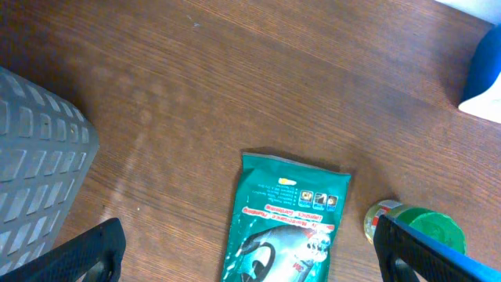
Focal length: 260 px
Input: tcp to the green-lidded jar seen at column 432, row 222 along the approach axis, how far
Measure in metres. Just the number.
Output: 0.123
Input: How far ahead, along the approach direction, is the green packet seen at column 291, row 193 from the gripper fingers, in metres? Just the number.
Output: 0.181
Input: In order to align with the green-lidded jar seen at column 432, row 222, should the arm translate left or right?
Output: right
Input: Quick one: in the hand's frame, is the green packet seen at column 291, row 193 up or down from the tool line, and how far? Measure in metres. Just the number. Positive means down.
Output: 0.122
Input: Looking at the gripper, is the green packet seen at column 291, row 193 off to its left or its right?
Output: right
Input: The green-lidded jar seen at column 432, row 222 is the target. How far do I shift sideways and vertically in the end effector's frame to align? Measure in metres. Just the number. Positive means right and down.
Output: 0.185, 0.115
